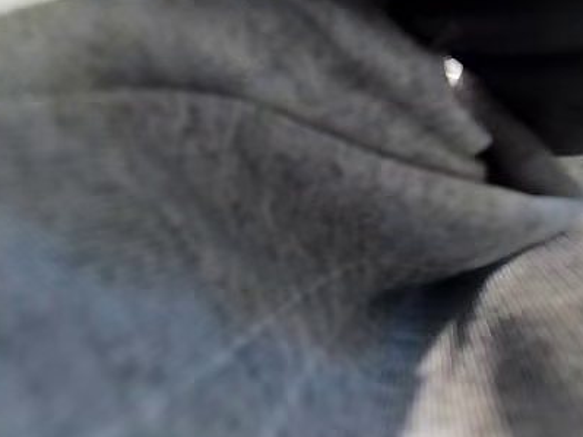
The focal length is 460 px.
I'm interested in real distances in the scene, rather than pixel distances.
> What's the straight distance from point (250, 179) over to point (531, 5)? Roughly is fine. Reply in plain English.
My estimate is 5 cm.
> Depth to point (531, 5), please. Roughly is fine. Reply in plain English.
Close to 6 cm.
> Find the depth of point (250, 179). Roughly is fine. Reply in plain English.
Maybe 7 cm.
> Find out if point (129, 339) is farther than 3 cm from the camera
Yes.
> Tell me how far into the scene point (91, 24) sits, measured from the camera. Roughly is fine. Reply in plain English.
I'd say 7 cm.
